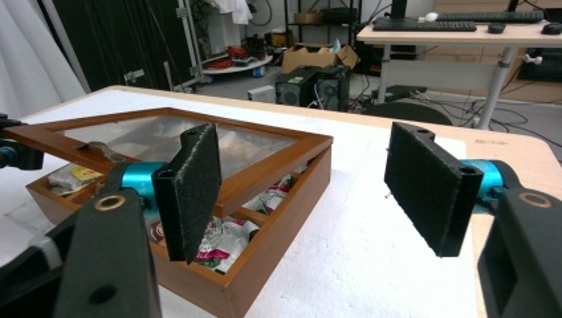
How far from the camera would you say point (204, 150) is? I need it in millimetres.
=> ~98 millimetres
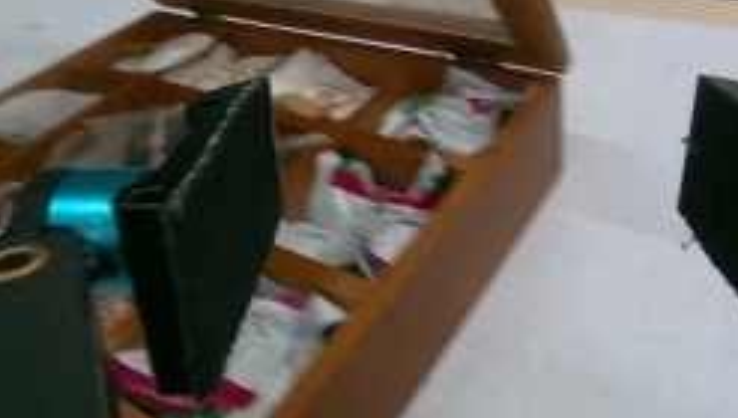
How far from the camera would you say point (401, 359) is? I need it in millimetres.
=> ~203 millimetres
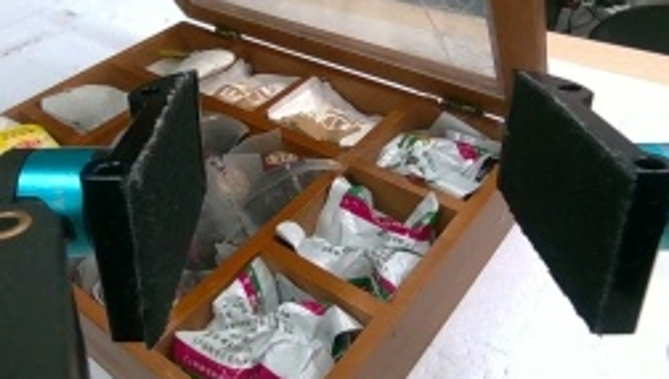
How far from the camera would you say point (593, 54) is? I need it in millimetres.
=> ~467 millimetres
